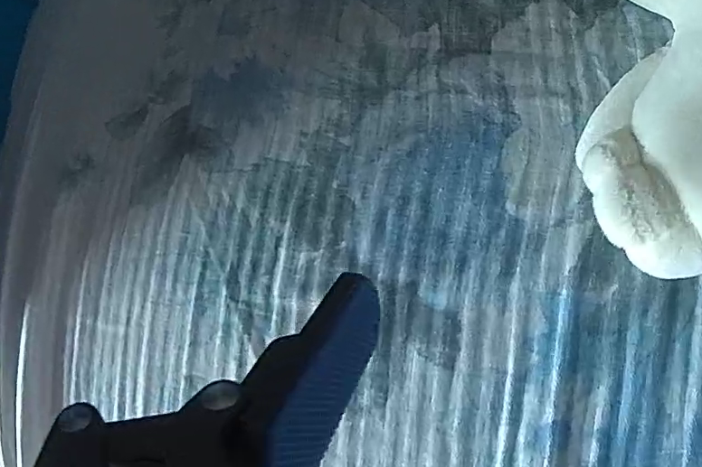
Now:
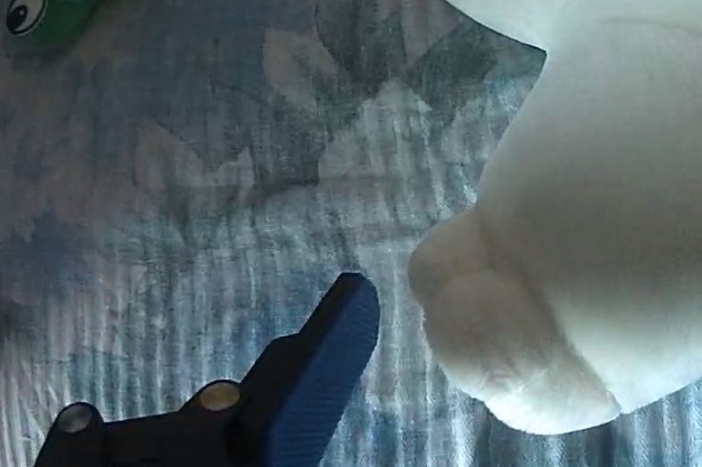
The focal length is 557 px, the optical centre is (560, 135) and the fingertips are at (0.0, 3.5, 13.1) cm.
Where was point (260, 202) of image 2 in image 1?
[444, 62]
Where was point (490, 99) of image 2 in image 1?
[620, 17]
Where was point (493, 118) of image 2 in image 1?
[622, 29]
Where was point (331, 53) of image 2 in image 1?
out of view
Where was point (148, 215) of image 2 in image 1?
[349, 64]
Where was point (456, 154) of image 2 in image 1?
[594, 48]
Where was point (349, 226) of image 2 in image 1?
[511, 84]
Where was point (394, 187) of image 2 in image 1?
[547, 63]
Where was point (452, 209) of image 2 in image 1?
[588, 85]
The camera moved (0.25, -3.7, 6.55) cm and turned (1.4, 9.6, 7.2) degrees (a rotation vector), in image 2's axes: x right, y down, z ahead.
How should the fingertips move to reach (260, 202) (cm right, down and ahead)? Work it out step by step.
In image 1: (444, 62)
Lens distortion: too large to triangulate
Depth by eye ≈ 15.1 cm
Right of the camera ≈ -9.1 cm
Down from the camera ≈ 2.0 cm
From the fingertips = (right, down, depth) - fingertips = (-9.1, 2.0, 15.1) - (0.0, 3.5, 13.1) = (-9.1, -1.5, 2.0) cm
Between the fingers? no
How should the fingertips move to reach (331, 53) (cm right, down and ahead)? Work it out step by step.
In image 1: out of view, so can't triangulate
Depth by eye ≈ 17.1 cm
Right of the camera ≈ -7.5 cm
Down from the camera ≈ -2.7 cm
From the fingertips = (right, down, depth) - fingertips = (-7.5, -2.7, 17.1) - (0.0, 3.5, 13.1) = (-7.5, -6.2, 4.0) cm
Between the fingers? no
